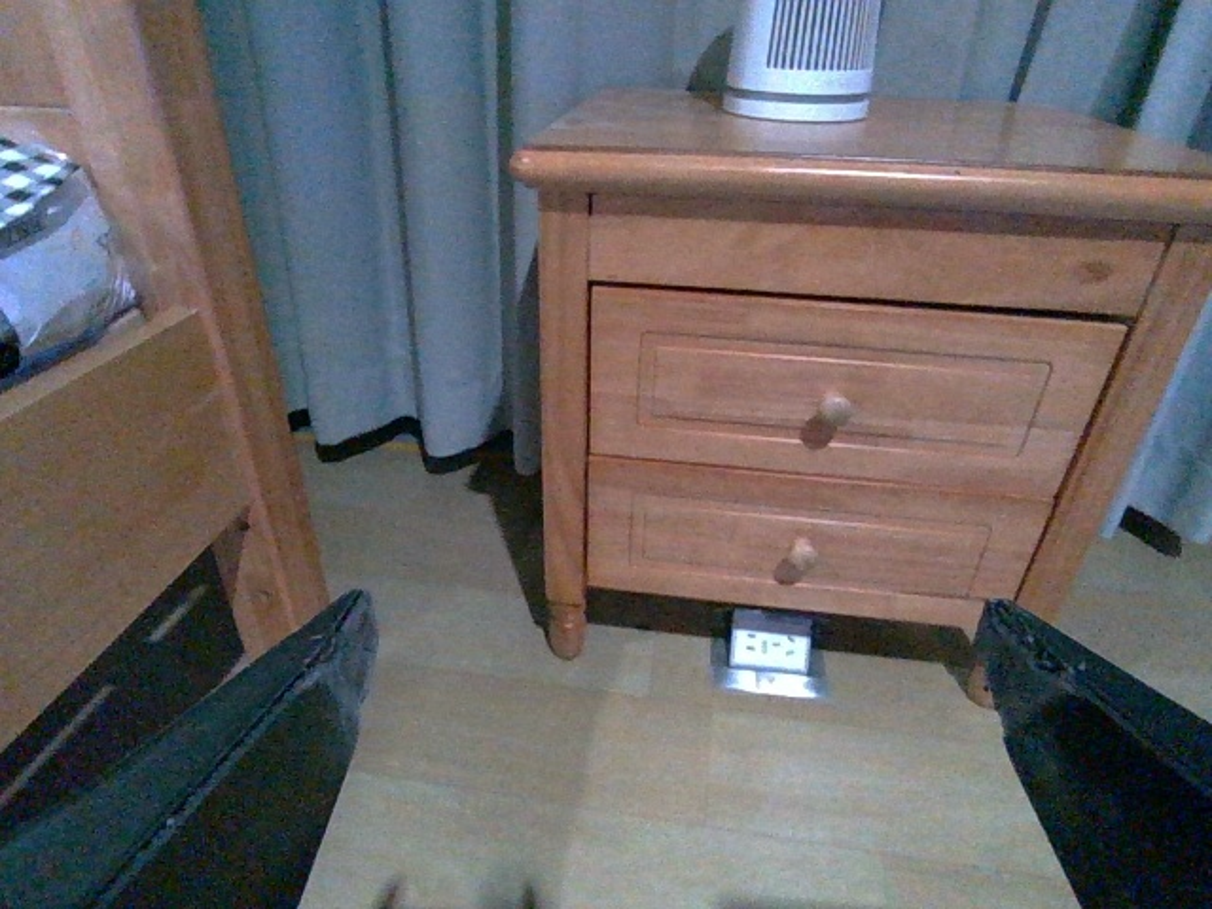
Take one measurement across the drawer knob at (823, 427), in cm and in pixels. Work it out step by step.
True size ≈ 4.5 cm
Edge pixels: (809, 448), (844, 398)
Size in pixels = √((844 - 809)² + (448 - 398)²) = 61 px
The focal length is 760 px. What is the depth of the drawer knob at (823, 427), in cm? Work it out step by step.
Distance = focal length · true size / size in pixels = 760 · 4.5 / 61 = 56.1 cm
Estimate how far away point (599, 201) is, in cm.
47.7
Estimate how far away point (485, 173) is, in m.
0.808
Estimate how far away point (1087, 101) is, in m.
0.707
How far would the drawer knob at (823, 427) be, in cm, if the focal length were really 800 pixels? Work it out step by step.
Distance = focal length · true size / size in pixels = 800 · 4.5 / 61 = 59.0 cm
